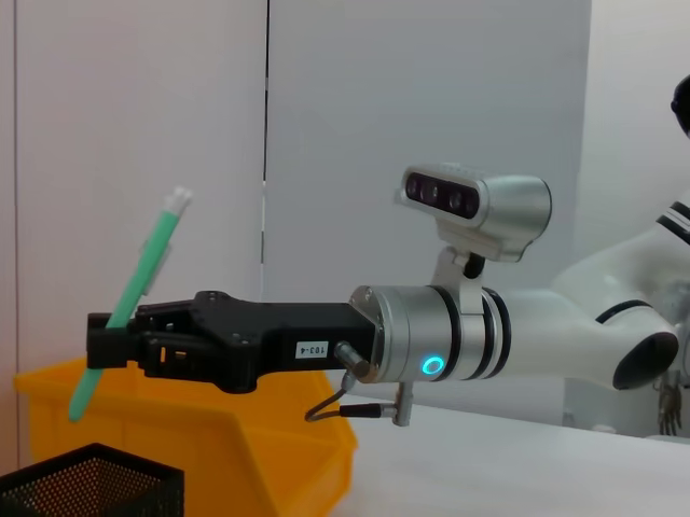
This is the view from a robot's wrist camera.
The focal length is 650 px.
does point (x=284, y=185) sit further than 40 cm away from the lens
Yes.
